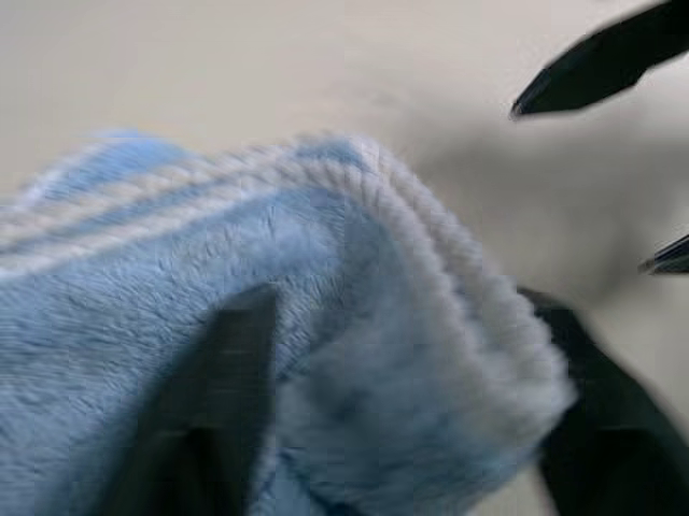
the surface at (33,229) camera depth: 0.088 meters.
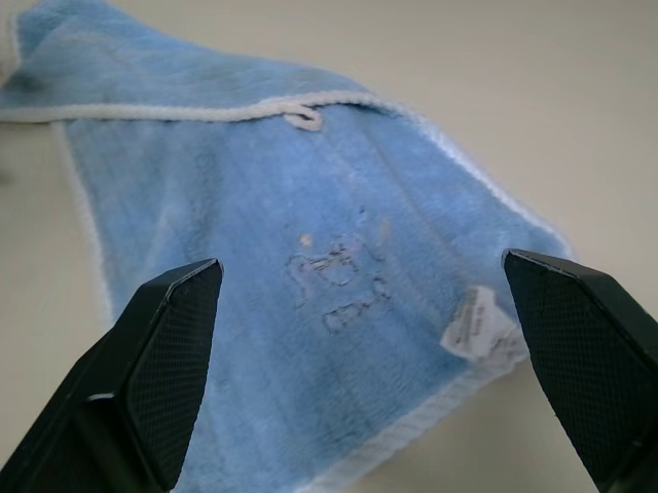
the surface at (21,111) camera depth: 0.297 meters.
